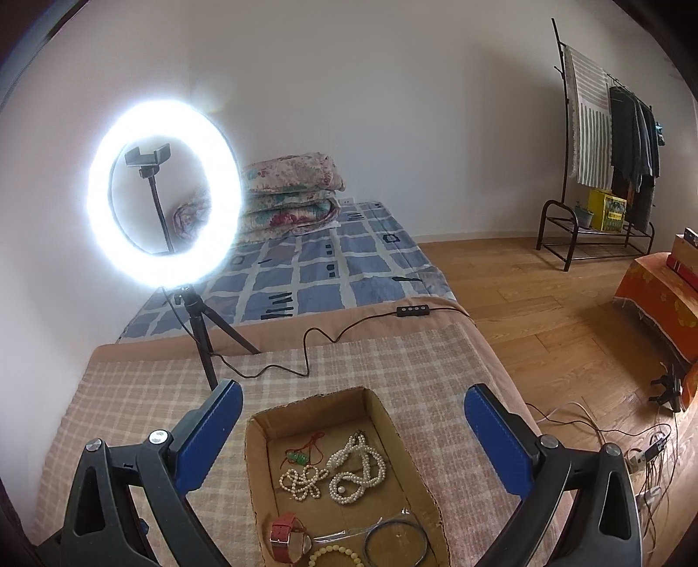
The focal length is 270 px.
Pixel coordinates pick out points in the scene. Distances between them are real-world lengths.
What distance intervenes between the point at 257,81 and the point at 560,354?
6.440ft

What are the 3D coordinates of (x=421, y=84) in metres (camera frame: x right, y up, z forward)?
(0.401, 1.251, 1.115)

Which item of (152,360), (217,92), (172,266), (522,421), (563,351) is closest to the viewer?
(522,421)

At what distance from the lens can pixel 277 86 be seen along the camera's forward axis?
42.33 inches

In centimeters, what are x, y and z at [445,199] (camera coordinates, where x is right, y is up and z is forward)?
(60.0, 66.3, 154.2)

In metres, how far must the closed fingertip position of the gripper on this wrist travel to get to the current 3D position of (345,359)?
0.34

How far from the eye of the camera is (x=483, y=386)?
0.321ft

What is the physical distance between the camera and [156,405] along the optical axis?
1.270 ft

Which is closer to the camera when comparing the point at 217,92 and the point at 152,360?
the point at 152,360

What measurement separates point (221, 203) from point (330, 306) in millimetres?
396

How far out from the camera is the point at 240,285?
2.542 feet

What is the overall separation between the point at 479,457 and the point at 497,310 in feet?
3.01

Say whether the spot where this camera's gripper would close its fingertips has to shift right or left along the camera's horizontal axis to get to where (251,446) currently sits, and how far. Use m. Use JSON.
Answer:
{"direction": "left", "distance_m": 0.123}

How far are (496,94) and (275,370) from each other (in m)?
1.90

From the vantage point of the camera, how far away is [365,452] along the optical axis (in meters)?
0.30

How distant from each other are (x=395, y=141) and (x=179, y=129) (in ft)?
4.62

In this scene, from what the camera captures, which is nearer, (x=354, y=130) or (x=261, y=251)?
(x=261, y=251)

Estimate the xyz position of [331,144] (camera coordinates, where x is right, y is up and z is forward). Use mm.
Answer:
(-110, 890, 1311)

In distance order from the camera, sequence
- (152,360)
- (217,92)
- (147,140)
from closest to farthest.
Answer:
(147,140) → (152,360) → (217,92)

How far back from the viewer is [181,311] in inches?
27.01

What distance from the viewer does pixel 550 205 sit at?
1385 millimetres

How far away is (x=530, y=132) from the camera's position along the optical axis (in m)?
1.25

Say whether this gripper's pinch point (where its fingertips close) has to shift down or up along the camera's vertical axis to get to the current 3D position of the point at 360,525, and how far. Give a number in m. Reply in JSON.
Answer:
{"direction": "down", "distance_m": 0.218}

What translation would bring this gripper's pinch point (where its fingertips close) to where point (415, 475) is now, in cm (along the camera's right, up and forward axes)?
(6.7, -14.4, 10.4)

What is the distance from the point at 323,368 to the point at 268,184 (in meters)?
0.80

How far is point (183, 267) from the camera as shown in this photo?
1.057 feet

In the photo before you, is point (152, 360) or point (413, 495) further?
point (152, 360)
